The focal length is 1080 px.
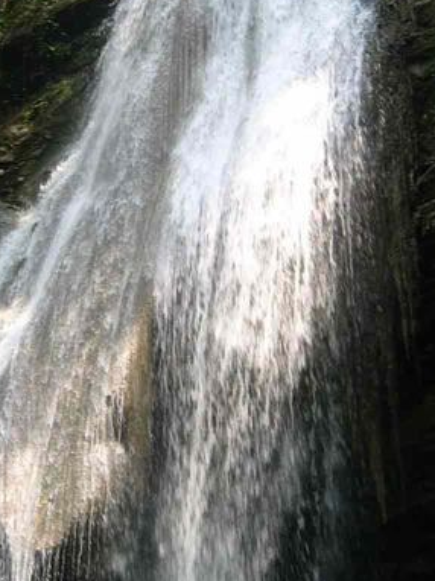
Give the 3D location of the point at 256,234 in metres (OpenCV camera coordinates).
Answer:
(0.38, -0.55, 10.74)

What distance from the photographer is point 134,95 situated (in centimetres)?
1389

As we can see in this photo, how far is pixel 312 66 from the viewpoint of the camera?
12.2 m

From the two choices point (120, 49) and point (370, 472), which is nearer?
point (370, 472)

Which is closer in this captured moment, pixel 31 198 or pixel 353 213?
pixel 353 213

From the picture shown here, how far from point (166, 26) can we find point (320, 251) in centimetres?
522

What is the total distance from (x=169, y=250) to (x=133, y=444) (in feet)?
7.46

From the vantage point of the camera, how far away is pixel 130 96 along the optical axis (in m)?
13.9

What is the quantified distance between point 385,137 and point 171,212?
2.53 m

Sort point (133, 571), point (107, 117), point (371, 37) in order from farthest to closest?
point (107, 117) > point (371, 37) > point (133, 571)

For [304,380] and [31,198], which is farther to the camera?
[31,198]

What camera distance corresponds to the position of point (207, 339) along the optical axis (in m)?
10.4

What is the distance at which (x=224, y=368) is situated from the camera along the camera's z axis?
33.2ft

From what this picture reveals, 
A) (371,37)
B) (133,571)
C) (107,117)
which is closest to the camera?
(133,571)

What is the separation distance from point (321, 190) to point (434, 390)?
7.09 ft

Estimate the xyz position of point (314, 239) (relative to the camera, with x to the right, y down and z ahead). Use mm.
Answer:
(918, -492, 10417)

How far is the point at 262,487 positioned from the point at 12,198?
20.6 feet

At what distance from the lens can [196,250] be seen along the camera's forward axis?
1105 centimetres

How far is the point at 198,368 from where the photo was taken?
10.2 metres

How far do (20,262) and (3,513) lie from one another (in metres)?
3.77

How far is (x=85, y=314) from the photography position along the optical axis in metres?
11.6

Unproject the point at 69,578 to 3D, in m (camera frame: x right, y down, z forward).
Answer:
(-1.34, 2.59, 9.82)

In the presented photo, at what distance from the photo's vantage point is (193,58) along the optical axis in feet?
44.6
